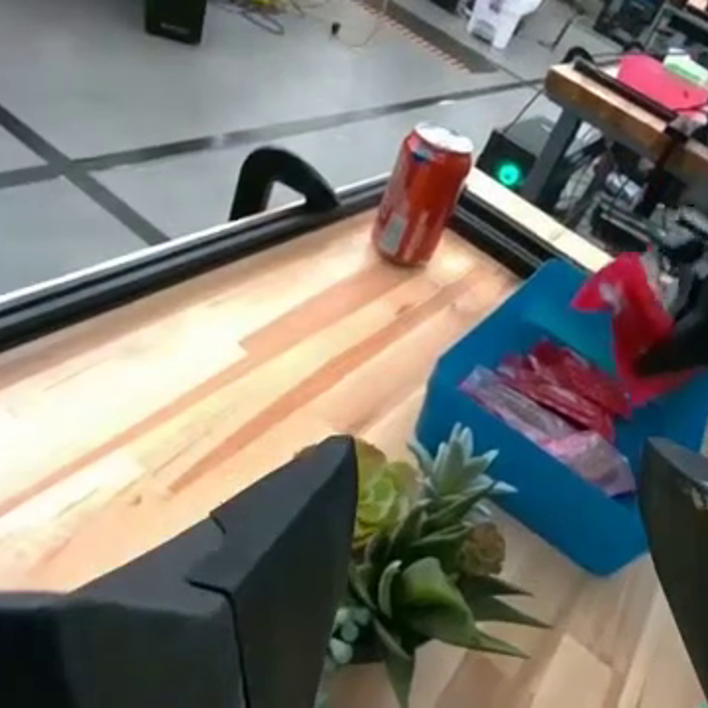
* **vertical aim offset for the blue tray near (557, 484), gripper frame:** 157 millimeters down
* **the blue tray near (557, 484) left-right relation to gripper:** right
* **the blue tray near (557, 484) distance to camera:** 404 millimeters
